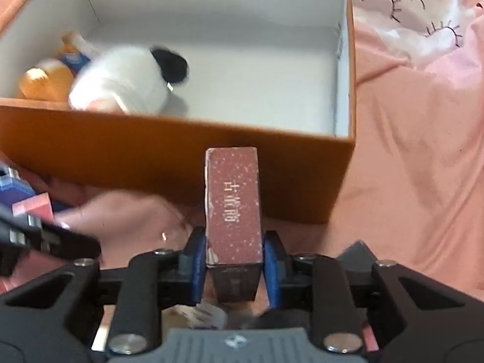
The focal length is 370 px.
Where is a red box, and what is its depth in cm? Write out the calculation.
Location: (233, 209)
Opposite edges: (205, 225), (261, 224)
Size in the image = sqrt((261 - 205)**2 + (225 - 224)**2) = 56 px
True size ~ 2.1 cm
Depth = focal length * true size / size in the image = 370 * 2.1 / 56 = 13.9 cm
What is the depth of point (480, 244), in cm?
22.8
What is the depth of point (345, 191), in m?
0.28
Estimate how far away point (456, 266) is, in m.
0.22
